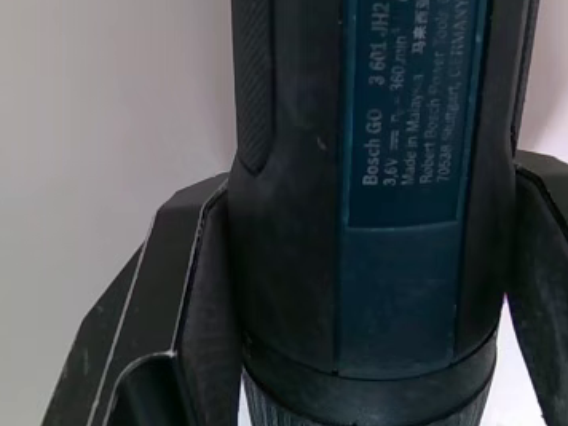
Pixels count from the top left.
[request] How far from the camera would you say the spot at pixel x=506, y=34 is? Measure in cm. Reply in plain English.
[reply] The z-distance from the camera to the spot at pixel x=506, y=34 is 6.1 cm.
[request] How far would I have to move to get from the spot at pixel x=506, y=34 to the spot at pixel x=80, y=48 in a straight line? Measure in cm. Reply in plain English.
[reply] The spot at pixel x=506, y=34 and the spot at pixel x=80, y=48 are 6.2 cm apart.
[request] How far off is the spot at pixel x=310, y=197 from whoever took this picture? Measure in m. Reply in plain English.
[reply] In camera coordinates, the spot at pixel x=310, y=197 has a depth of 0.068 m.
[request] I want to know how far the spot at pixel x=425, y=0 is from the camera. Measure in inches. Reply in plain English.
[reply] The z-distance from the camera to the spot at pixel x=425, y=0 is 2.3 in.
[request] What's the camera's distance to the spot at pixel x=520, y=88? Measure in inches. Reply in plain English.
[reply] The spot at pixel x=520, y=88 lies at roughly 2.7 in from the camera.
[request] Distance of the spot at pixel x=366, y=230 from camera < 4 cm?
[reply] no
